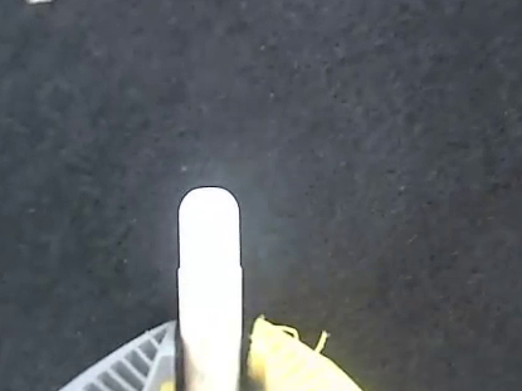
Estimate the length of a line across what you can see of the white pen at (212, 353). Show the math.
Physical size ≈ 1.3 cm
Edges: (183, 353), (240, 353)
Apparent size = 240 - 183 = 57 px
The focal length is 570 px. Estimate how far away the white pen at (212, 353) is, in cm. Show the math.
Depth = focal length × physical size / apparent size = 570 × 1.3 / 57 = 13.0 cm
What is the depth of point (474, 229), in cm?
14.5
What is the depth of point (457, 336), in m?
0.15
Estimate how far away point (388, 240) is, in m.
0.14
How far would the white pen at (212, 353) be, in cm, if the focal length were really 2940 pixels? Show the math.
Depth = focal length × physical size / apparent size = 2940 × 1.3 / 57 = 67.1 cm
